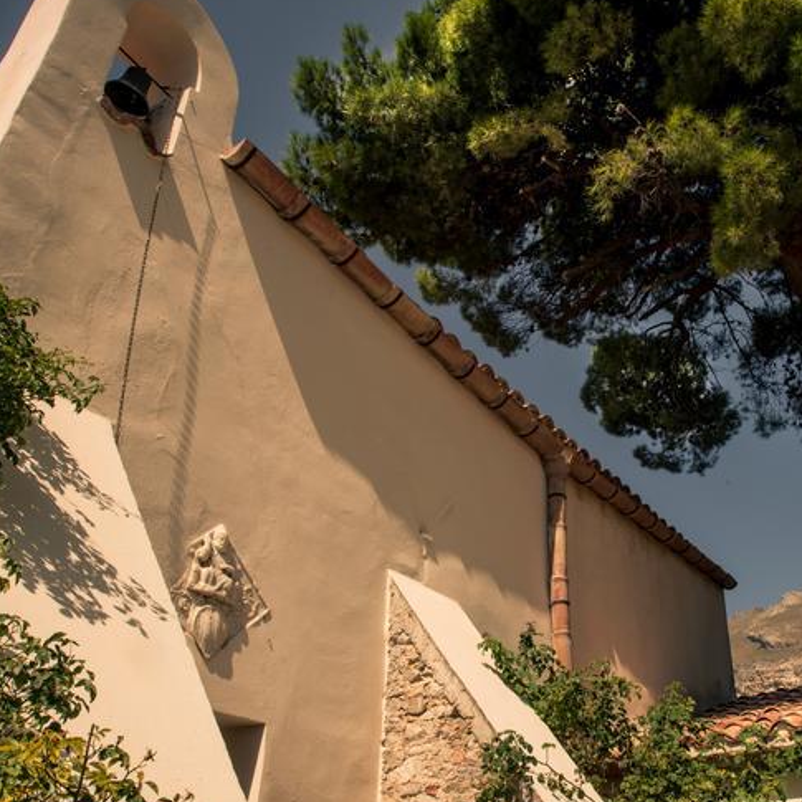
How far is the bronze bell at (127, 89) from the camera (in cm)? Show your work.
Edge pixels: (133, 63), (133, 121)
Actual size ≈ 35.9 cm
Apparent size = 121 - 63 = 58 px
Focal length ≈ 820 px
Depth = focal length × actual size / apparent size = 820 × 35.9 / 58 = 507.6 cm
